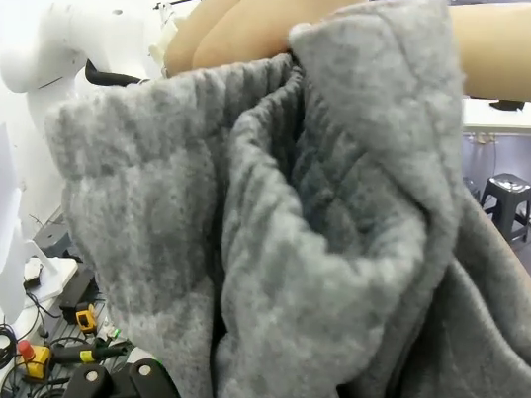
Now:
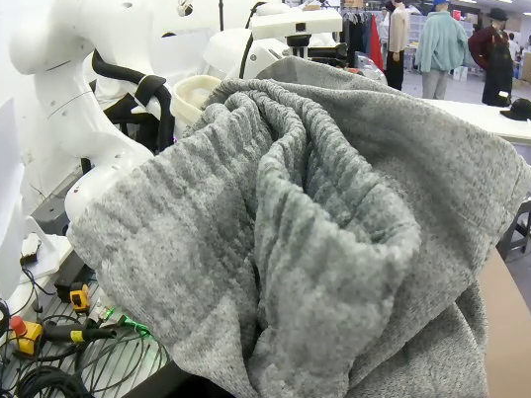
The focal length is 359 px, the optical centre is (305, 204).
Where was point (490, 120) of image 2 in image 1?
[480, 113]
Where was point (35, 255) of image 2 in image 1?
[37, 278]
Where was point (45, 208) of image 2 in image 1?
[44, 235]
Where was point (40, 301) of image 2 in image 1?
[45, 326]
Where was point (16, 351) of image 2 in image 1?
[25, 376]
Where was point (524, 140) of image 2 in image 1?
[515, 130]
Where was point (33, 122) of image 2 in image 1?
[25, 150]
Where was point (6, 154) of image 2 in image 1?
[2, 178]
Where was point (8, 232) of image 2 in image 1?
[9, 256]
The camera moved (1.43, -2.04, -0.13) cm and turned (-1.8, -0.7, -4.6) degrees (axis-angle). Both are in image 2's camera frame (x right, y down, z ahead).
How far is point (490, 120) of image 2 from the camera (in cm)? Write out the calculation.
Same point in image 1: (480, 113)
Lens distortion: too large to triangulate
Depth ≈ 178.9 cm
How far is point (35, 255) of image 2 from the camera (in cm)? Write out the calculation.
Same point in image 1: (37, 278)
Lens distortion: too large to triangulate
Depth ≈ 82.6 cm
